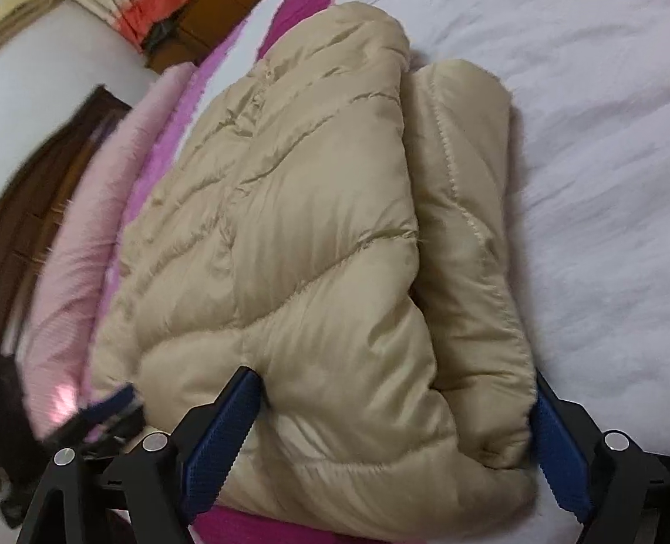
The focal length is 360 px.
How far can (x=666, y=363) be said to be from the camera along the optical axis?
0.07 meters

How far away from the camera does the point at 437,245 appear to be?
0.10 m

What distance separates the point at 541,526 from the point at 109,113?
2.27 metres

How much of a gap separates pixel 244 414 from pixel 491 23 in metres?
0.24

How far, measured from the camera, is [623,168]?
0.302ft

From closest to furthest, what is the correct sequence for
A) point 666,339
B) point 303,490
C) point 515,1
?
point 666,339, point 303,490, point 515,1

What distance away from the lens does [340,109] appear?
112 mm

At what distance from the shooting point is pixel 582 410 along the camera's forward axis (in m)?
0.07

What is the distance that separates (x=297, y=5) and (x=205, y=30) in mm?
1783

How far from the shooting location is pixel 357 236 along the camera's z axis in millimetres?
91

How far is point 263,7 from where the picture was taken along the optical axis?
3.218 ft

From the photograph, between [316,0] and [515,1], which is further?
[316,0]

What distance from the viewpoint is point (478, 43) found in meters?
0.17

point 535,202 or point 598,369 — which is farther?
point 535,202

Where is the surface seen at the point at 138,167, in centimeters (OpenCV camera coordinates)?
(-71.7, -37.0, 111.1)

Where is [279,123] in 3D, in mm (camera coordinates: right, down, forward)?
(-24, -59, 135)

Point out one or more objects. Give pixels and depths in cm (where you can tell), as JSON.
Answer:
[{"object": "dark wooden headboard", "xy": [36, 183]}, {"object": "jacket", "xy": [300, 253], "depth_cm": 10.4}]

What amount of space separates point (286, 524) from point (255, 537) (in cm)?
4.1
